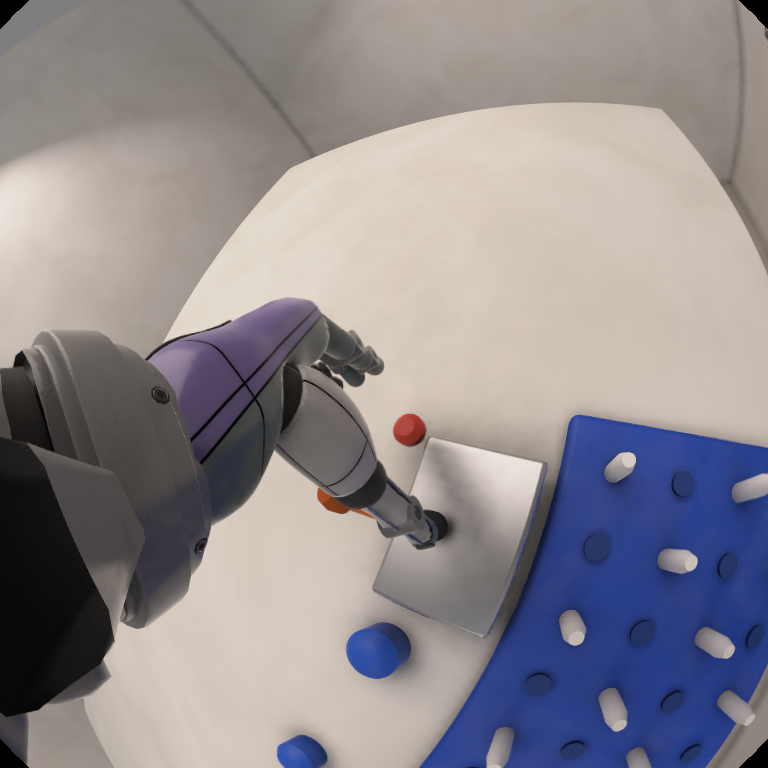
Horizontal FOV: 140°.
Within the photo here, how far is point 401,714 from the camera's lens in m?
0.175

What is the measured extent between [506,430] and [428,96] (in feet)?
6.720

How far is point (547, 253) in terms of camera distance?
32.3cm

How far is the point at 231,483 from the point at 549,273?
1.199 feet

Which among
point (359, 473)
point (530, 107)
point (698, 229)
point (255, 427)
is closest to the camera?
point (255, 427)

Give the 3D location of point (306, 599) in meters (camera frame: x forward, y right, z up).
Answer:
(0.271, -0.081, -0.226)

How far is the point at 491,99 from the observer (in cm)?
119.7

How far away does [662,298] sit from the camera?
233 mm

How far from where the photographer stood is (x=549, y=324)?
28.7cm

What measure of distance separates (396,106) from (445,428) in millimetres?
2122

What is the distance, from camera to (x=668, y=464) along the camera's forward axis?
0.553 feet

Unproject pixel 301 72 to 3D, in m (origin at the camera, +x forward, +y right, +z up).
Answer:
(1.283, -0.538, 2.031)

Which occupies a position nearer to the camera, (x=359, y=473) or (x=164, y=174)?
(x=359, y=473)

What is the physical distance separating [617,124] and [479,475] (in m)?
0.763

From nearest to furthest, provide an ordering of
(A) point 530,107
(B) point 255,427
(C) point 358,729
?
(B) point 255,427, (C) point 358,729, (A) point 530,107

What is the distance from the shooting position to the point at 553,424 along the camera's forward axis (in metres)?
0.246

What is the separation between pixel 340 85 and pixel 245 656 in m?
2.502

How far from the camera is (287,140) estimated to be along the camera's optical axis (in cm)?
176.3

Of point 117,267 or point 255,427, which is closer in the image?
point 255,427

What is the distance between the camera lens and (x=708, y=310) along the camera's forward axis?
0.199m

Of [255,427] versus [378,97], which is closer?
[255,427]

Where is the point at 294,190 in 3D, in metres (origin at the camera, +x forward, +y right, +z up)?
(0.824, -0.278, 0.600)

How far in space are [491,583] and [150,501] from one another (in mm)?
217
